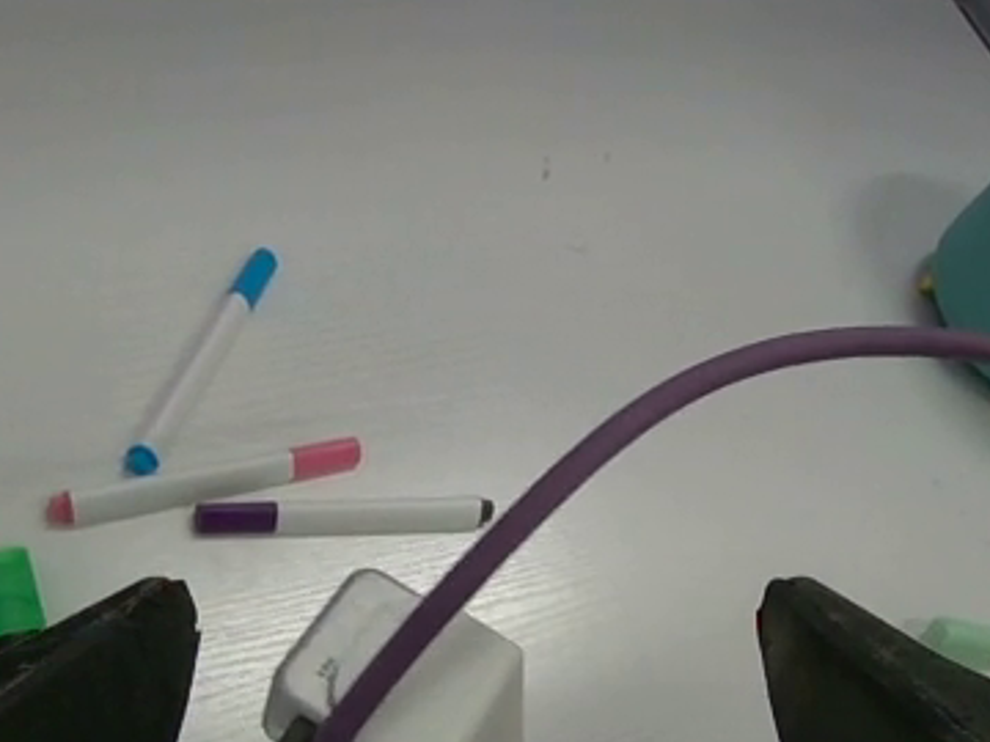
**Question:** Compared with the blue marker at (243, 298), which side is the purple marker at (427, 512) on in the image, left or right?
**Answer:** right

**Question:** Down or up in the picture: which way must the purple marker at (427, 512) go to end up at the blue marker at (243, 298)?
**Answer:** up

